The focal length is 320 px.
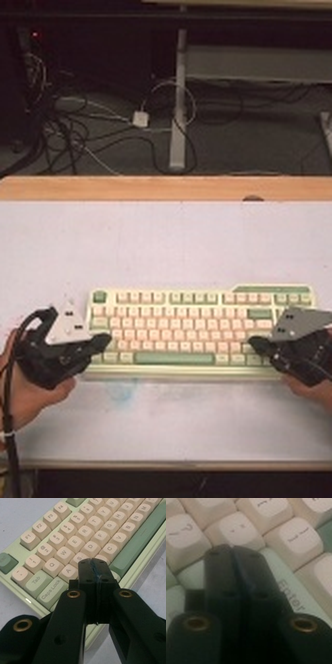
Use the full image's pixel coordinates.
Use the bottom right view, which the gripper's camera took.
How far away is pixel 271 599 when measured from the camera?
0.257 feet

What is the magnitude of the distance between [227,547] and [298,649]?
5.5cm

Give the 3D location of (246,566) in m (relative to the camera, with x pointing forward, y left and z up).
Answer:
(0.089, 0.001, 0.004)

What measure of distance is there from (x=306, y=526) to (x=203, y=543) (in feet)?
0.13

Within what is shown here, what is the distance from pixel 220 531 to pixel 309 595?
3.9 cm

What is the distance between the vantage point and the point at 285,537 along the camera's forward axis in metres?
0.12

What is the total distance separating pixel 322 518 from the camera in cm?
13.2

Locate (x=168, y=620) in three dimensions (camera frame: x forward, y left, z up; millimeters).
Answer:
(99, 25, -12)

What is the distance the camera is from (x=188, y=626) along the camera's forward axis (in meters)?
0.07

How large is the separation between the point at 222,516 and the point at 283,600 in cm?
5.4

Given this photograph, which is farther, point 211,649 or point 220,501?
point 220,501

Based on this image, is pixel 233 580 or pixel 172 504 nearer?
pixel 233 580

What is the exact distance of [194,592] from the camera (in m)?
0.09

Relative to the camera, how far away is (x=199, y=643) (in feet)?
0.22

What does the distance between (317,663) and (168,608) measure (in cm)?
5.4

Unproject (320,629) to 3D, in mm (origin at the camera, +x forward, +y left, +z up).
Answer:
(74, -15, -10)

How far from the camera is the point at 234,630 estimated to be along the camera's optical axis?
0.261ft

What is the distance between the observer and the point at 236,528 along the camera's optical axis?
11.9 centimetres

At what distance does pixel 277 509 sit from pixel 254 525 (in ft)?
0.04

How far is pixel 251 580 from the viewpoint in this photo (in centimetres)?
8.4

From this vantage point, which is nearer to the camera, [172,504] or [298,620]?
[298,620]
